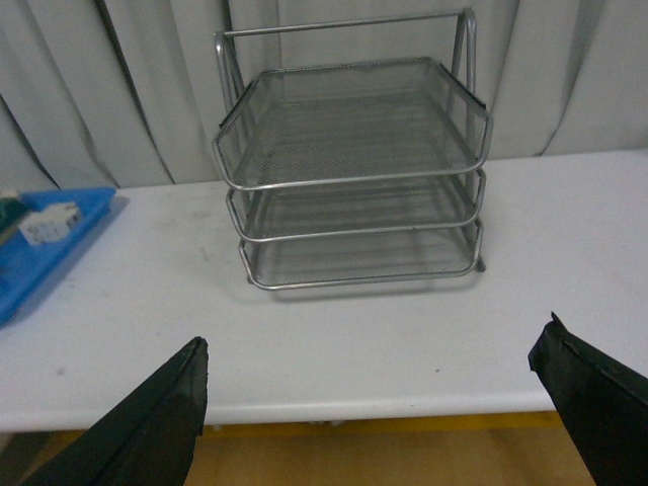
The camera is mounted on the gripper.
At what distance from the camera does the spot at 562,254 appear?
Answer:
The spot at 562,254 sits about 48.3cm away.
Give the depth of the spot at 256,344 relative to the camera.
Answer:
It's 41.1cm away.
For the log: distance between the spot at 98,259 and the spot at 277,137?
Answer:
The distance is about 31.4cm.
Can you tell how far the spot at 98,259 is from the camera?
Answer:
About 56.3cm.
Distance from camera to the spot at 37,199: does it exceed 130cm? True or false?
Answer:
False
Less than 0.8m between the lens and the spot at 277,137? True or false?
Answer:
True
